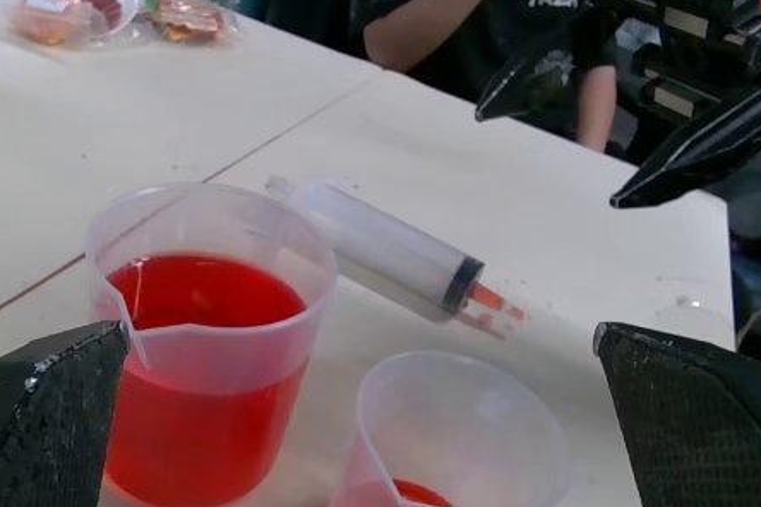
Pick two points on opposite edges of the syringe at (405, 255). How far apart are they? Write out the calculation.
Real size ≈ 20.3 cm
Edge pixels: (270, 181), (521, 319)
Size in pixels = √((521 − 270)² + (319 − 181)²) = 286 px
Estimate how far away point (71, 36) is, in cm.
60.2
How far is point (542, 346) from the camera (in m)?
0.419
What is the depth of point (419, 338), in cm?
40.0
